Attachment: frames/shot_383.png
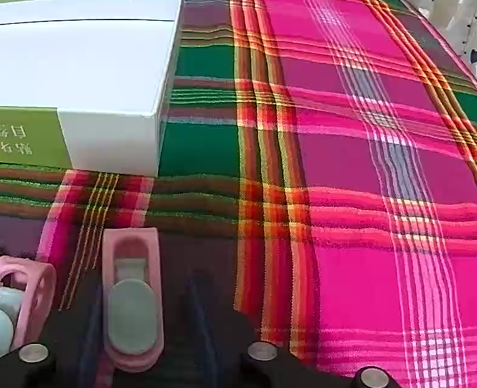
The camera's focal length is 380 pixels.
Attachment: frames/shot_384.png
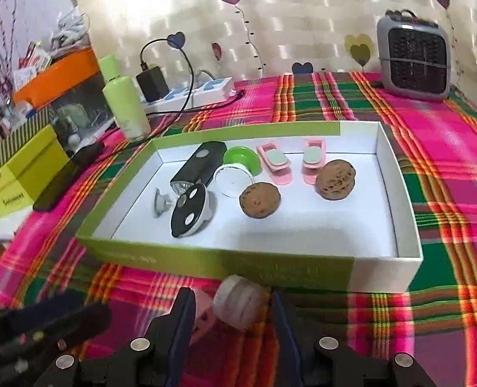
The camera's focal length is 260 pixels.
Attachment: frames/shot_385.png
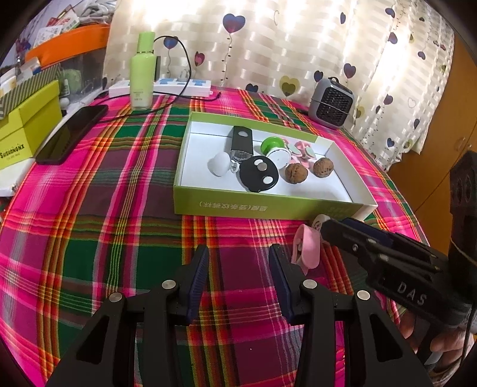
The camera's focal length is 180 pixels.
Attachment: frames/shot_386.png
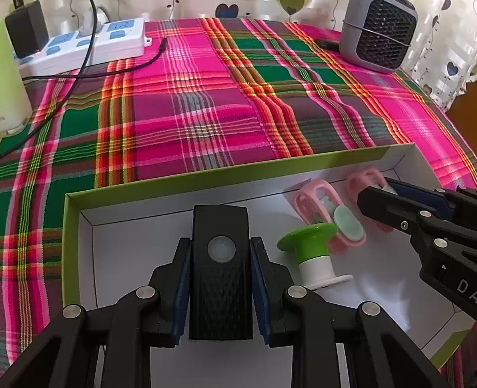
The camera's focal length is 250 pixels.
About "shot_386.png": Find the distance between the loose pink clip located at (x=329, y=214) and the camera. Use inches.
5.1 inches
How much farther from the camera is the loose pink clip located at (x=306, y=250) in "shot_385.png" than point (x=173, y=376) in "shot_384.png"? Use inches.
3.1 inches
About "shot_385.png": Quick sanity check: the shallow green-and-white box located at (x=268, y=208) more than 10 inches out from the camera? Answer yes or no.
no
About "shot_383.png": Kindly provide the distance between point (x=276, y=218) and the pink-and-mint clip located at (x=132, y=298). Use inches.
2.7 inches
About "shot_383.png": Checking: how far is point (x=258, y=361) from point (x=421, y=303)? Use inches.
3.6 inches
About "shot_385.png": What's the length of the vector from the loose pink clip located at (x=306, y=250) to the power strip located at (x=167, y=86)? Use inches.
16.2 inches
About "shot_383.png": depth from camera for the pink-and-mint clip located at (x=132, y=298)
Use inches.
4.1 inches
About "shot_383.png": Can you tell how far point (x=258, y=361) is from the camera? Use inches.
3.1 inches
